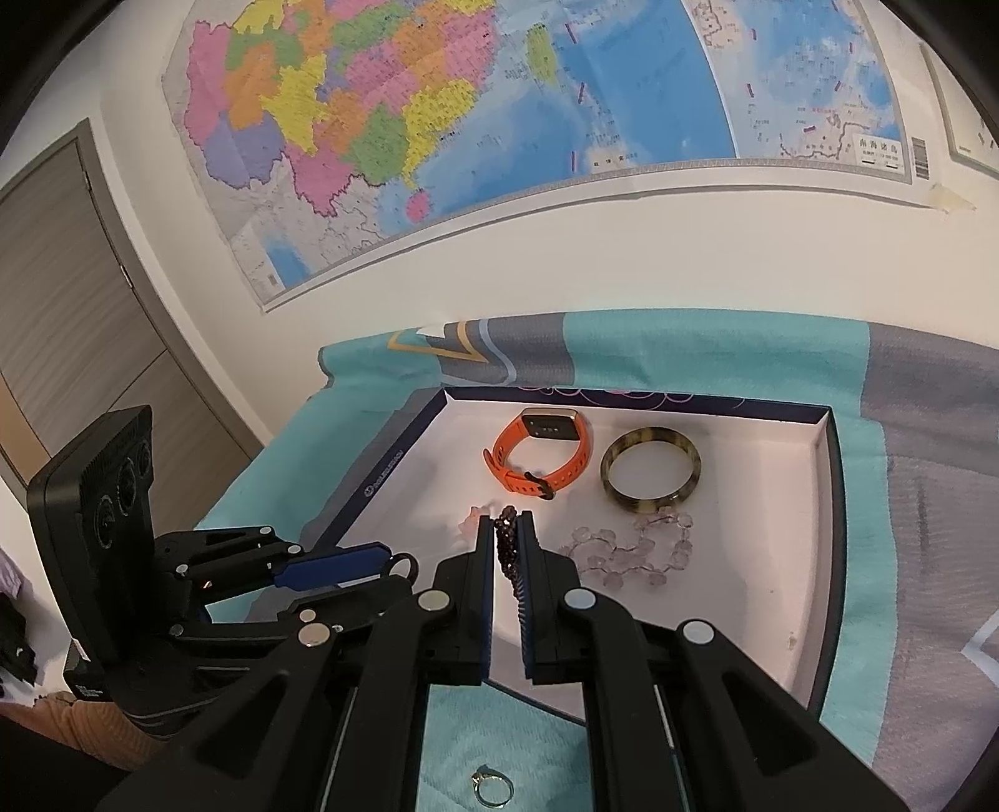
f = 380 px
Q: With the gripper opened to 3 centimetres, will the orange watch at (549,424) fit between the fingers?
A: No.
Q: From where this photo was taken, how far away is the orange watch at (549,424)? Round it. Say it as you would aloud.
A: Twenty-six centimetres.
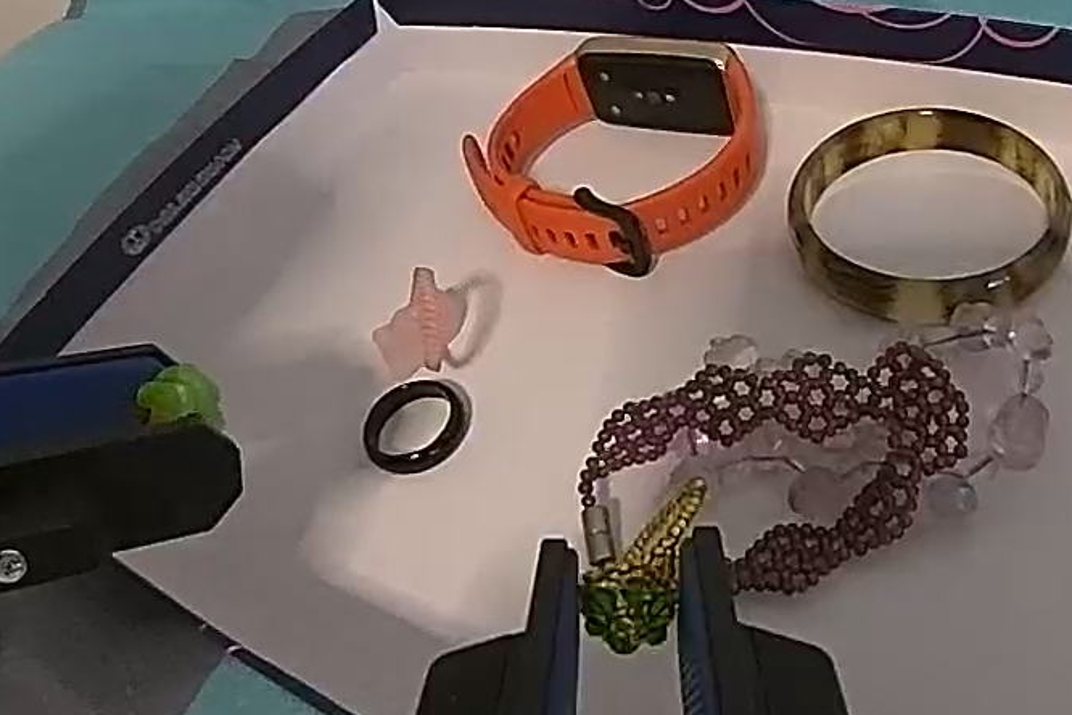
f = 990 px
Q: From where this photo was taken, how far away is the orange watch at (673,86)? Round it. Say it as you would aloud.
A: Twenty-four centimetres.
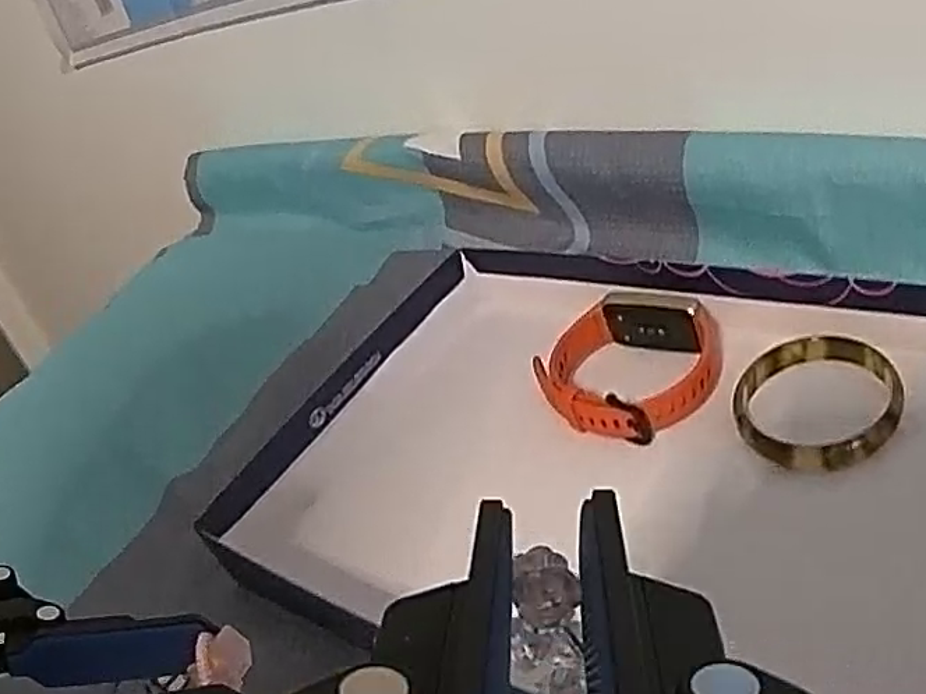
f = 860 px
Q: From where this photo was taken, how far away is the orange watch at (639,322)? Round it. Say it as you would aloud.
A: Thirty-four centimetres.
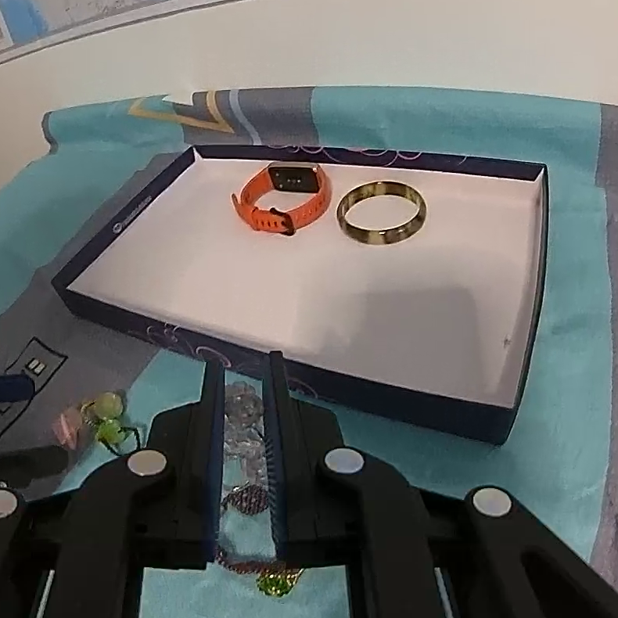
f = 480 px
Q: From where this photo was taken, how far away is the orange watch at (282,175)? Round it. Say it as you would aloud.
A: Thirty-seven centimetres.
